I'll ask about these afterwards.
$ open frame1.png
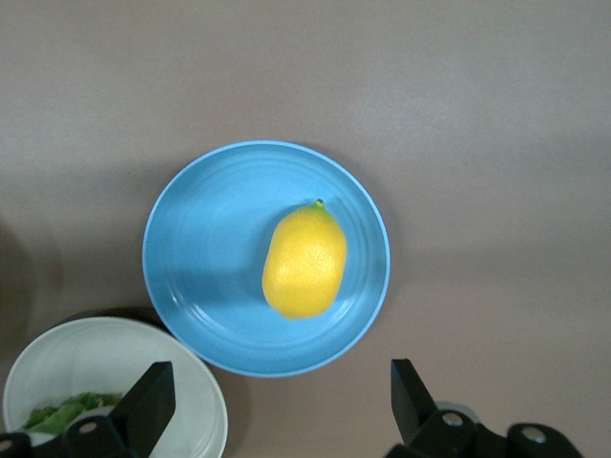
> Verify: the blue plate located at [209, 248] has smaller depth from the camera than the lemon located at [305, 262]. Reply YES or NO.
NO
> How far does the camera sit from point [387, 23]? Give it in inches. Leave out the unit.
11.1
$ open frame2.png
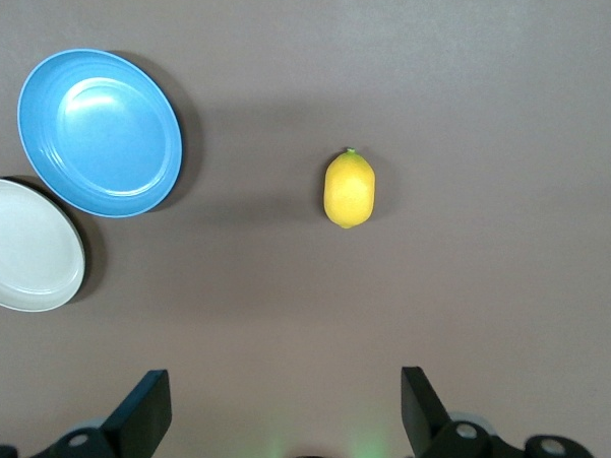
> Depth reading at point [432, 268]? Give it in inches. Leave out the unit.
20.4
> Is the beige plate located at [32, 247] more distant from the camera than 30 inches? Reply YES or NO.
NO
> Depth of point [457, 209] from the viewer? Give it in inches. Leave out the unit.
19.2
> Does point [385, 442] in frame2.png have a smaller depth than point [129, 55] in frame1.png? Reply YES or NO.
NO
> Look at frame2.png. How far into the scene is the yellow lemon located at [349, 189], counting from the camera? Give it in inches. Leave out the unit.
17.0
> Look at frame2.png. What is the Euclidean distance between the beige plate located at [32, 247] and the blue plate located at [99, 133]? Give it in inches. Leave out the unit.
7.9
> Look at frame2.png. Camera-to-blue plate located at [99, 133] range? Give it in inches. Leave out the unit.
19.1
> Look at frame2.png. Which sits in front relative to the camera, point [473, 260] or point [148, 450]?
point [148, 450]
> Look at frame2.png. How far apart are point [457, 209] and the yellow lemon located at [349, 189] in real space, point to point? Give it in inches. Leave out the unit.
6.1
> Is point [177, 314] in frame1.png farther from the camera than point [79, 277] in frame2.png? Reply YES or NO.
NO
